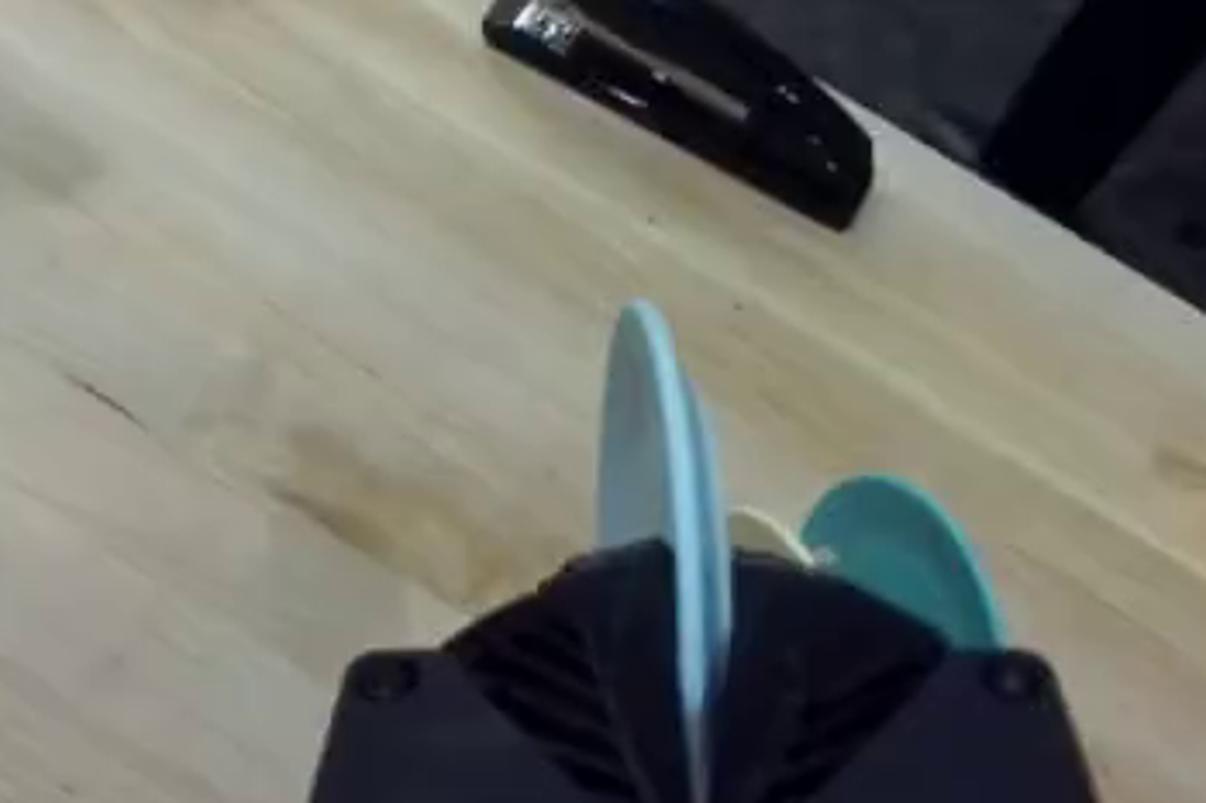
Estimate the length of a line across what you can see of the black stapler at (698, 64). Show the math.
Physical size ~ 5.7 cm
Edges: (661, 133), (725, 15)
Size in the image = sqrt((725 - 661)**2 + (133 - 15)**2) = 134 px
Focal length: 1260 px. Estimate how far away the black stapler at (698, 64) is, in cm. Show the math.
Distance = focal length * physical size / size in the image = 1260 * 5.7 / 134 = 53.6 cm
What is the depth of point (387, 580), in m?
0.449
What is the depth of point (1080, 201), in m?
1.642
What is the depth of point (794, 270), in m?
0.550
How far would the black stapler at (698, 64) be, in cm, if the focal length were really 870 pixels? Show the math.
Distance = focal length * physical size / size in the image = 870 * 5.7 / 134 = 37.0 cm
